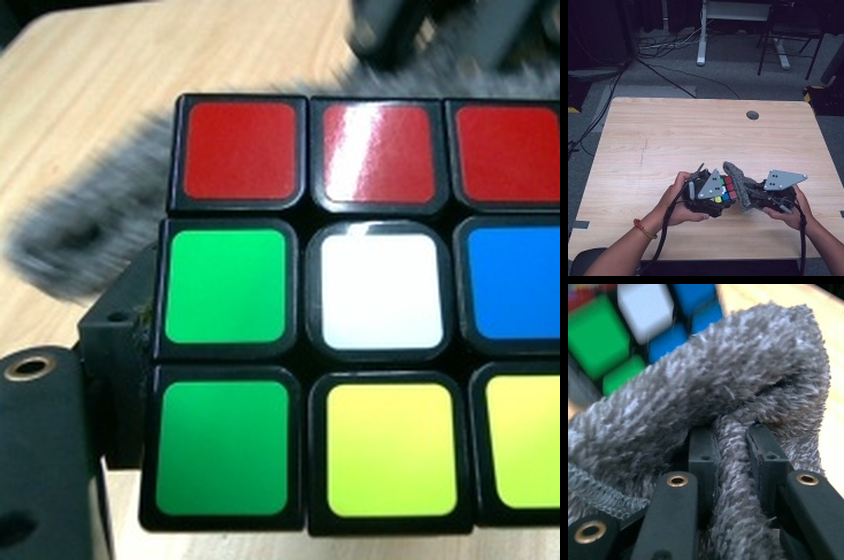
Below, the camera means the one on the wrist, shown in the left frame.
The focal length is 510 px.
**What gripper opening do I need for the cube at (x=383, y=309)? (Unit: centimeters) Reply in plain English.**
I'd estimate 2.0 centimetres.

